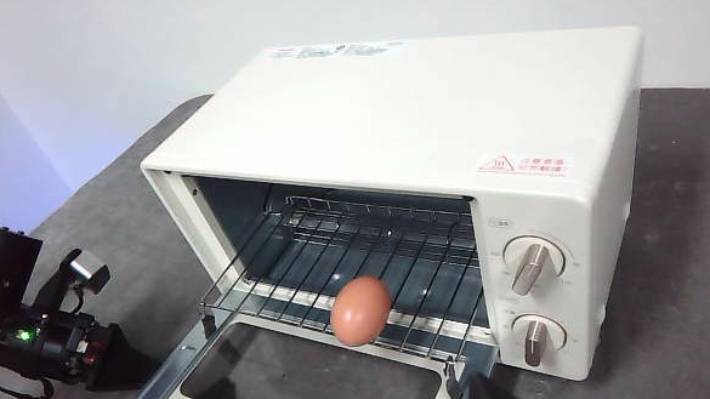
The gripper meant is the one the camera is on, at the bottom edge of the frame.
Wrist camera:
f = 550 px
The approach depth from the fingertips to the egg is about 27.4 cm.
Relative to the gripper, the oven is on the right.
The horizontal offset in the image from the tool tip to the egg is 0.9 cm to the right.
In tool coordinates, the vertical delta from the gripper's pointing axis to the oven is 3.3 cm up.
